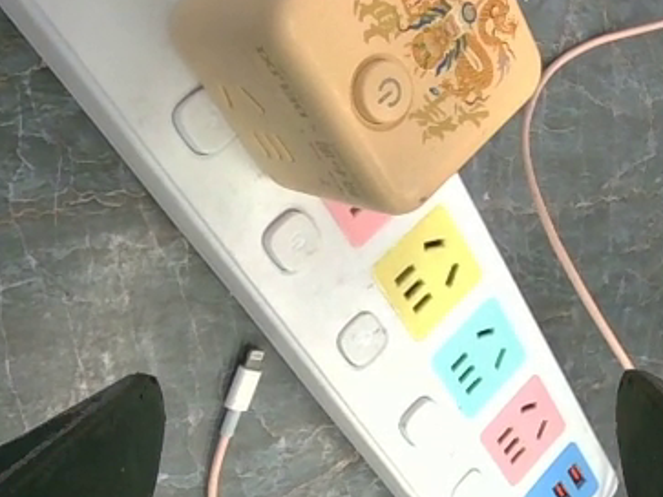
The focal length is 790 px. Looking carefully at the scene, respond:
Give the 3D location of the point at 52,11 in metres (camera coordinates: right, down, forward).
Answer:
(-0.062, -0.052, 0.184)

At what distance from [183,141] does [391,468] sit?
13.2cm

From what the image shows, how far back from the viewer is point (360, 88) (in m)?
0.159

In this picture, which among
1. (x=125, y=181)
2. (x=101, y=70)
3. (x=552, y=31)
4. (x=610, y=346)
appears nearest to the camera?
(x=101, y=70)

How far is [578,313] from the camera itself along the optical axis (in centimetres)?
34.2

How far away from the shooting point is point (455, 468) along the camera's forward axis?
279mm

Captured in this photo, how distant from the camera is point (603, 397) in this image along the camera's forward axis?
14.29 inches

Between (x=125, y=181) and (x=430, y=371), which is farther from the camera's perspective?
(x=430, y=371)

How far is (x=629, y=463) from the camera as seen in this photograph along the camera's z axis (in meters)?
0.135

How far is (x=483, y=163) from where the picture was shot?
0.297 meters

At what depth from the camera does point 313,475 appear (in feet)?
0.932

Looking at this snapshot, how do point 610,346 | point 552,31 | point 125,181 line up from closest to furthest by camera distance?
point 125,181
point 552,31
point 610,346

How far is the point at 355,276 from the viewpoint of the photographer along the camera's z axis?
24.0 cm

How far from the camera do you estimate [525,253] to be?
0.317 metres

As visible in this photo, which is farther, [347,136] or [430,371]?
[430,371]

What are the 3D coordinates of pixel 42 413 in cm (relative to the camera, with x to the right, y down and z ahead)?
(-8.2, 4.8, 23.1)

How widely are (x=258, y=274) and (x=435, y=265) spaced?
0.063 m

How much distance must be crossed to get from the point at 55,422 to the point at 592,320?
0.916ft

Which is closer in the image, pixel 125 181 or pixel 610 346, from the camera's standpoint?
pixel 125 181

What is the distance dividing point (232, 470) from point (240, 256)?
0.285 feet

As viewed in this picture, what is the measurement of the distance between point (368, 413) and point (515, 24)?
13.2 cm

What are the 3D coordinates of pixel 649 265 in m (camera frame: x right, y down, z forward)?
(0.150, 0.008, 0.361)
